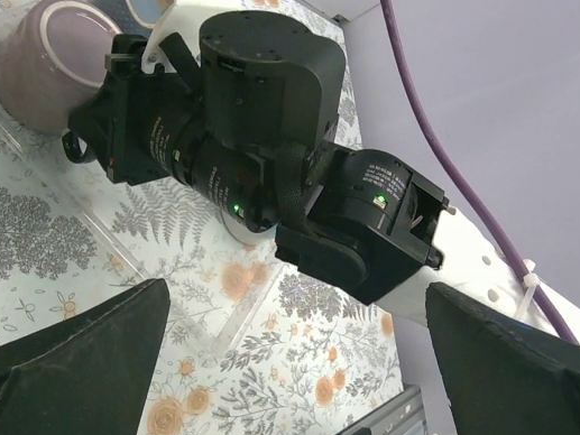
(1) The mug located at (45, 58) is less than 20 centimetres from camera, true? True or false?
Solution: False
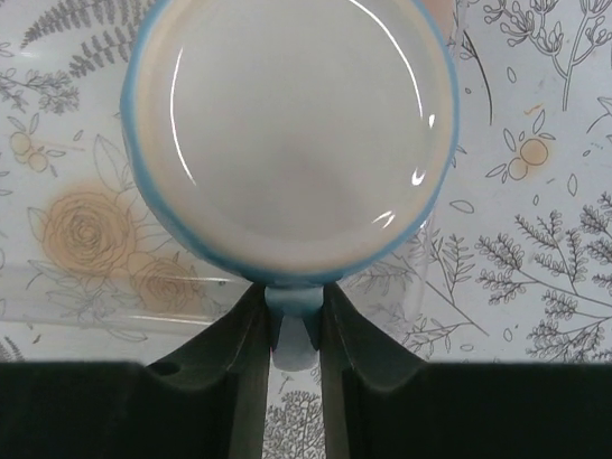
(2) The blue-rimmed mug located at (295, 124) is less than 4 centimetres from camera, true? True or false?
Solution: False
